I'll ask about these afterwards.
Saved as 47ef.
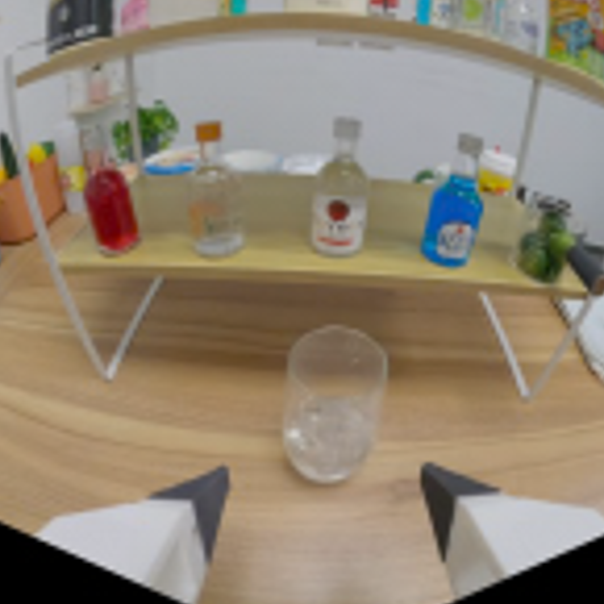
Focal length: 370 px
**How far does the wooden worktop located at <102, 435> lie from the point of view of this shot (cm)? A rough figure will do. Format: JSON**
{"value_cm": 31}

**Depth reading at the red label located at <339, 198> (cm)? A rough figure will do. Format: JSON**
{"value_cm": 23}

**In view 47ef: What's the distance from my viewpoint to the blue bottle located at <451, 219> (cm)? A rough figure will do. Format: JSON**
{"value_cm": 24}

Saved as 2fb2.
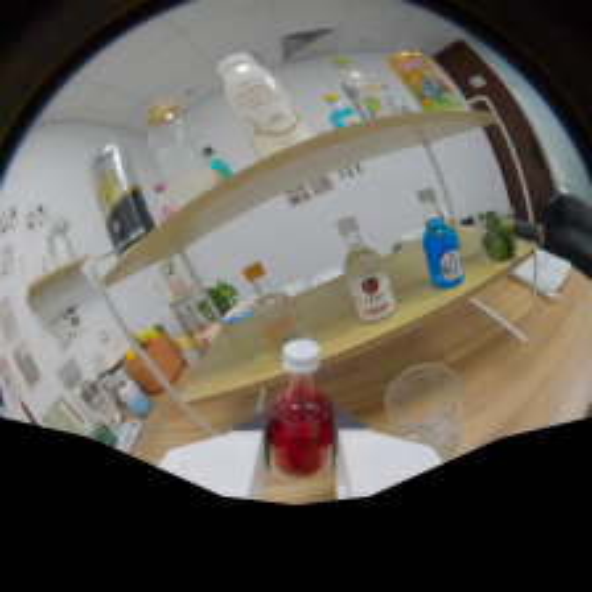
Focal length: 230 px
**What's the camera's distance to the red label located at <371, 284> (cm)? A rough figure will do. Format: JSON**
{"value_cm": 19}

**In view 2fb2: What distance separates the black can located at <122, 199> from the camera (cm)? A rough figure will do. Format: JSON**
{"value_cm": 17}

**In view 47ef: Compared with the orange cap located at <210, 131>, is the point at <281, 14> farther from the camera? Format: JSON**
{"value": false}

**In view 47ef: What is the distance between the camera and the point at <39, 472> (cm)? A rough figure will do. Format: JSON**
{"value_cm": 26}

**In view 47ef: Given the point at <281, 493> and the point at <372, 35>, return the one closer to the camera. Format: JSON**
{"value": "point at <372, 35>"}

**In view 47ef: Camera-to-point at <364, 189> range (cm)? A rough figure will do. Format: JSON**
{"value_cm": 24}

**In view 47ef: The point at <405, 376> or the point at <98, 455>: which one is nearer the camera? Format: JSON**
{"value": "point at <98, 455>"}

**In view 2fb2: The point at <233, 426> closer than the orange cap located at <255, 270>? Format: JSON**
{"value": false}

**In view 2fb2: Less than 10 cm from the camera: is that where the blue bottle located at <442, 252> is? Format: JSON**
{"value": false}

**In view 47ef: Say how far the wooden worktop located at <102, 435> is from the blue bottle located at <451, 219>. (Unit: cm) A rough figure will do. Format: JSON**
{"value_cm": 37}

